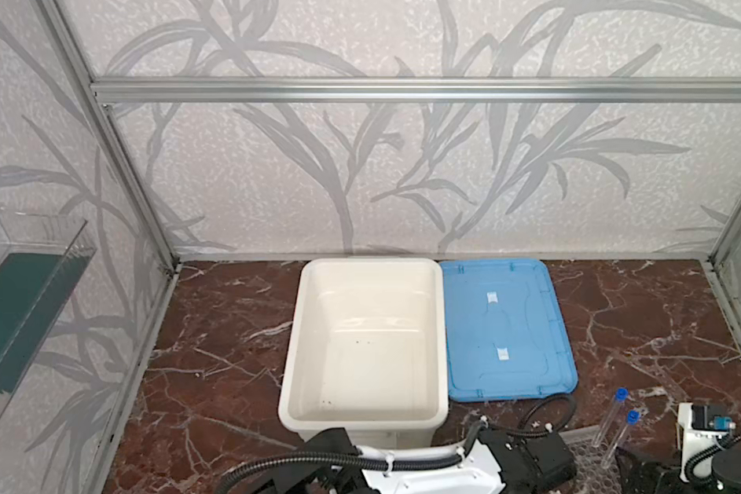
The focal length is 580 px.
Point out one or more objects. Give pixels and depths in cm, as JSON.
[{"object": "blue plastic bin lid", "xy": [520, 349], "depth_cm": 108.0}]
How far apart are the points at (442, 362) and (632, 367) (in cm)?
41.4
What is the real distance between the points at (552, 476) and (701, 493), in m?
0.166
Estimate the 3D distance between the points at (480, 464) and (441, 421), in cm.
19.5
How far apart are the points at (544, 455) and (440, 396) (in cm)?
17.8
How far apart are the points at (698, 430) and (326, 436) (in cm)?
42.7
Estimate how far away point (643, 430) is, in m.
0.983
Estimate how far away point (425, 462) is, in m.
0.564
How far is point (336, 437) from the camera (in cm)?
52.3
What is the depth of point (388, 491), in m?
0.509
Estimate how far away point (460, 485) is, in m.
0.580
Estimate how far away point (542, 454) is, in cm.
70.8
